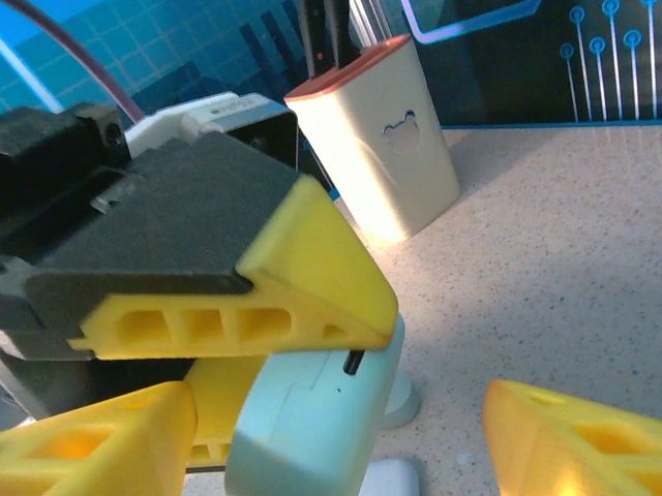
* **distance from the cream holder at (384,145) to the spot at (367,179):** 4.2 cm
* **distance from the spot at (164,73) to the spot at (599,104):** 59.6 cm
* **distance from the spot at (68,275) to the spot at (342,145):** 39.9 cm
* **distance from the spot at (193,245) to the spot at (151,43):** 62.3 cm
